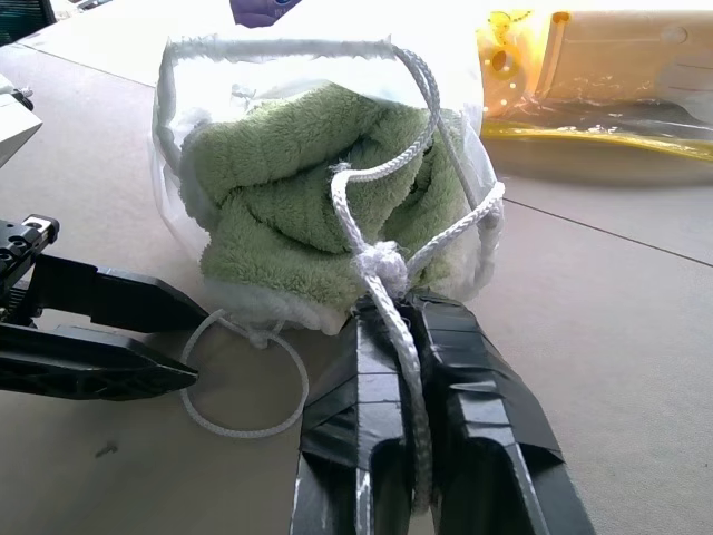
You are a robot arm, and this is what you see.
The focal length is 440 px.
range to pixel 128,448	17.5 cm
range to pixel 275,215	15.9 cm
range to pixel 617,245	23.2 cm
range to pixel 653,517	14.4 cm
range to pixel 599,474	15.5 cm
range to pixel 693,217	24.1 cm
